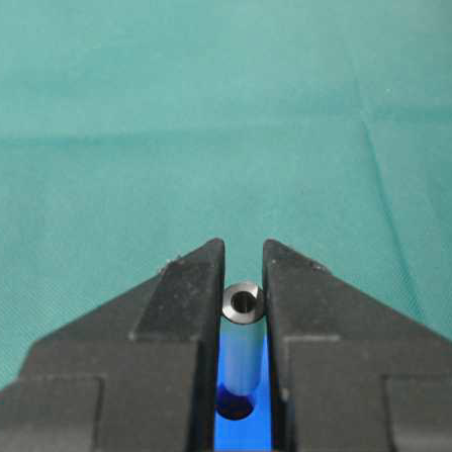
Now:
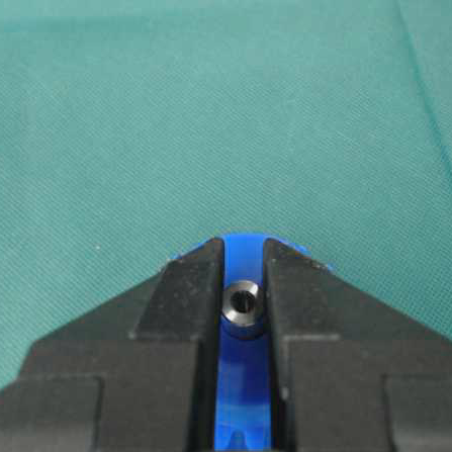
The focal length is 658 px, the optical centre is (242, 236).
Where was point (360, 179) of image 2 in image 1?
hidden
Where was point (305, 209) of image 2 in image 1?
hidden
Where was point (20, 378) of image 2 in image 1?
on the gripper
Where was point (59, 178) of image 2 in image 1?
[70, 279]
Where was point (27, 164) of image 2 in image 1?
[44, 266]
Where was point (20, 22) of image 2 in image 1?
[41, 139]
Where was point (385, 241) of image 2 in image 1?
hidden
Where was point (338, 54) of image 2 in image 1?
[313, 171]
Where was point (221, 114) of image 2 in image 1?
[212, 224]
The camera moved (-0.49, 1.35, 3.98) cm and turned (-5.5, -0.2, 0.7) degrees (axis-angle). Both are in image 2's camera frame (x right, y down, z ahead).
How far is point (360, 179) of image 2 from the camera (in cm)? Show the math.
In image 1: hidden, so can't triangulate
Depth ≈ 24.0 cm
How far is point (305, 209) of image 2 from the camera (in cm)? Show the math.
In image 1: hidden, so can't triangulate
Depth ≈ 23.4 cm
